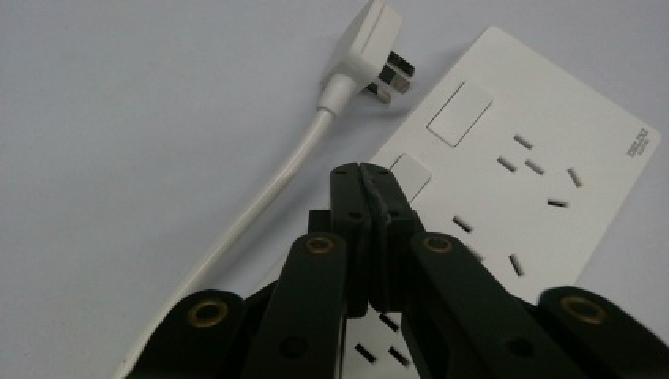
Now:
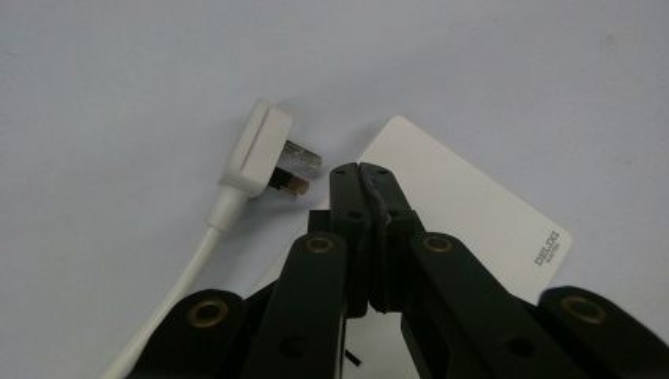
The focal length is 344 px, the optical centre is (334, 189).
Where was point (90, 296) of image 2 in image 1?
[195, 181]
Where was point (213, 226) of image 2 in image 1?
[327, 109]
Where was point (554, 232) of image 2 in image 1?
[644, 130]
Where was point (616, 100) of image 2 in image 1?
out of view
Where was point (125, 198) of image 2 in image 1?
[227, 98]
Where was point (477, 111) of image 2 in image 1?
[552, 42]
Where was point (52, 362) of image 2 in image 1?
[161, 237]
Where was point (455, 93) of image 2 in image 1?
[531, 27]
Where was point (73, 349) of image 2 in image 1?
[179, 228]
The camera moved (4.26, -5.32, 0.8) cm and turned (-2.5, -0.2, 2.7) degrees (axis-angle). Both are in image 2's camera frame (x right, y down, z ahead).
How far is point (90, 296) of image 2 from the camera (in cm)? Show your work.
Match in image 1: (195, 181)
Lens distortion: small
With the camera's turn undone = (195, 181) rotated by (2.5, 0.2, -2.7) degrees = (196, 173)
Disparity in y = 173 - 296 = -123 px
Pixels from centre = 173 - 189 = -16 px
Depth = (focal length * move down - pixels from centre * move ahead) / disparity = (344 * (-5.32) - (-16) * 0.8) / (-123) = (-1830.08 - (-12.8)) / (-123) = -1817.28 / (-123) = 14.8 cm
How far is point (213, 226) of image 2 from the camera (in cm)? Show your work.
Match in image 1: (327, 109)
Lens distortion: small
With the camera's turn undone = (327, 109) rotated by (2.5, 0.2, -2.7) degrees = (324, 93)
Disparity in y = 93 - 226 = -133 px
Pixels from centre = 93 - 189 = -96 px
Depth = (focal length * move down - pixels from centre * move ahead) / disparity = (344 * (-5.32) - (-96) * 0.8) / (-133) = (-1830.08 - (-76.8)) / (-133) = -1753.28 / (-133) = 13.2 cm
